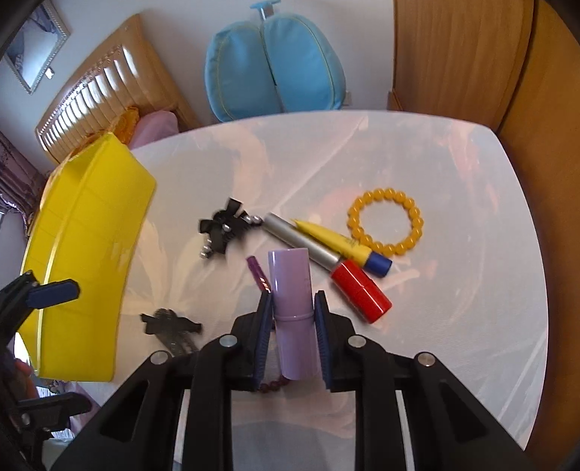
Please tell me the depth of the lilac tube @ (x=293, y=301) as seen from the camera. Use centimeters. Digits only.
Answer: 12.1
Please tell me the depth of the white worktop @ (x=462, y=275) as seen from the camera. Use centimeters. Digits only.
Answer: 17.8
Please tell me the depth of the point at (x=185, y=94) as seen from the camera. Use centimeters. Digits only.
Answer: 100.7
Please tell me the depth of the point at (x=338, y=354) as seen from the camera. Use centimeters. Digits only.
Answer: 7.4
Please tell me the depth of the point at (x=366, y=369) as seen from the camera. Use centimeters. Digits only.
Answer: 6.2
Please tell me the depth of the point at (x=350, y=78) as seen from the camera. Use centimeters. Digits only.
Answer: 88.3
